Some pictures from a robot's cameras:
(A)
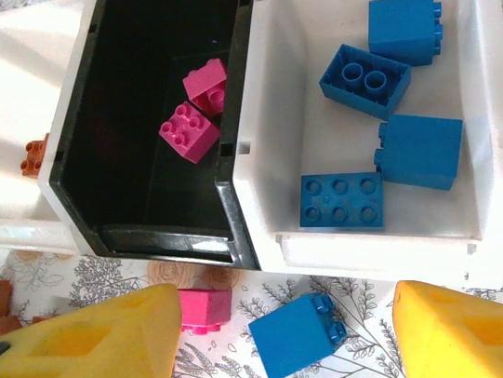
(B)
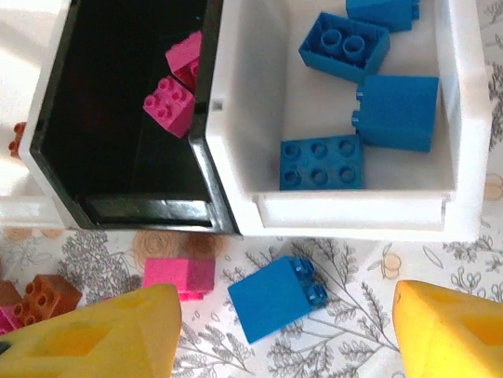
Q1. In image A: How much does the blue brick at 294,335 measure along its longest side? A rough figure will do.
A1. Physically, the blue brick at 294,335 is about 5 centimetres in length.

